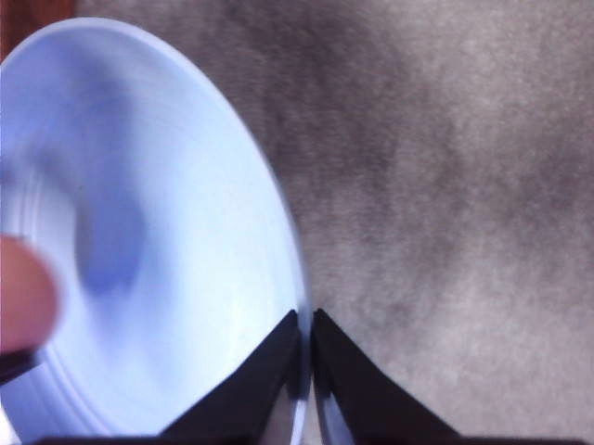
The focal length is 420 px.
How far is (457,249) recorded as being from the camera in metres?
0.161

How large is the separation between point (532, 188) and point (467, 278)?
0.040 m

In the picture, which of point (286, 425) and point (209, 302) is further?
point (209, 302)

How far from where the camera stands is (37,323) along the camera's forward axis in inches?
6.90

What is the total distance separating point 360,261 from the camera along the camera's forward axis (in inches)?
7.19

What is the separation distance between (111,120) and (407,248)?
12.9 cm

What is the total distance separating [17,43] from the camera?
0.224 metres

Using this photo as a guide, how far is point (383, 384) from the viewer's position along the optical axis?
8.1 centimetres

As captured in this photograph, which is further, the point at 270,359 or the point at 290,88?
the point at 290,88

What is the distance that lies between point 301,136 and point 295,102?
0.016m

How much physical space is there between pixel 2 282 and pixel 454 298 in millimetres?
177

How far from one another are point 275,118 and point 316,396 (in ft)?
0.438

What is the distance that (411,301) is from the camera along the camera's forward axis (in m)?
0.172

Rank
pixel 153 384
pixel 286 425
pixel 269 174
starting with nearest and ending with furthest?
1. pixel 286 425
2. pixel 269 174
3. pixel 153 384

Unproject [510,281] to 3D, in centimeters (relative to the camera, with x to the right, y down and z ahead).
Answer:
(7.4, 2.2, 15.3)

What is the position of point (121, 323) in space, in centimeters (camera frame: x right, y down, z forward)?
(-8.1, 4.5, 18.5)

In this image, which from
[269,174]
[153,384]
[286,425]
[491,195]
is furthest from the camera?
[153,384]

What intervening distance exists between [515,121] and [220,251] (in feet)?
0.376

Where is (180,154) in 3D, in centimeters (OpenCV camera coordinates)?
(-4.6, -2.5, 15.5)

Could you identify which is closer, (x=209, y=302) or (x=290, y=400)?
(x=290, y=400)

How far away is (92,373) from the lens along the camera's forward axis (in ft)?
0.623

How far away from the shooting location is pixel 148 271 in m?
0.176

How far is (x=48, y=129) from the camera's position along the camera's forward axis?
0.582ft
